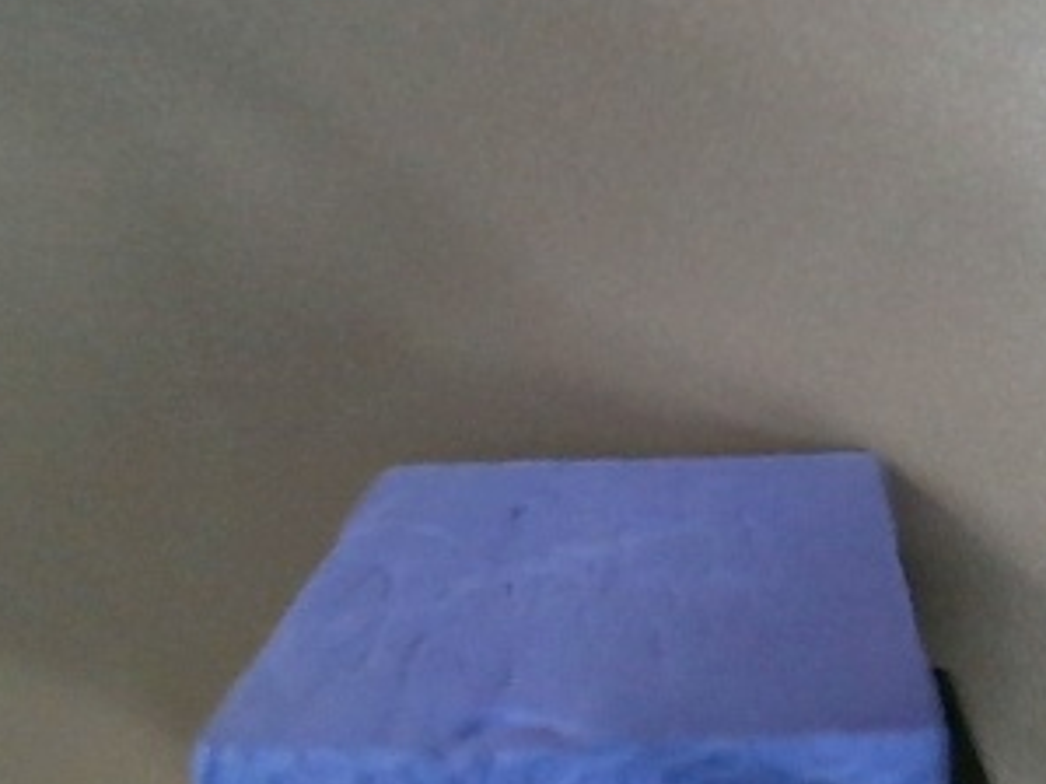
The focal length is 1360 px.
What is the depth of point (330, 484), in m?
0.166
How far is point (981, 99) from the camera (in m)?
0.149
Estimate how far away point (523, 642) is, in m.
0.120
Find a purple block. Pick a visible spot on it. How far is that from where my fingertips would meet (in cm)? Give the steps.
Where the fingertips would meet: pixel (622, 722), depth ≈ 16.4 cm
Purple block: pixel (589, 729), depth ≈ 10.7 cm
Ahead = object depth - fingertip depth = 10.7 - 16.4 = -5.7 cm
Right of the fingertips ≈ 0.1 cm
Down from the fingertips ≈ -2.0 cm
Total distance = √(ahead² + right² + down²) = √((-5.7)² + 0.1² + (-2.0)²) = 6.0 cm
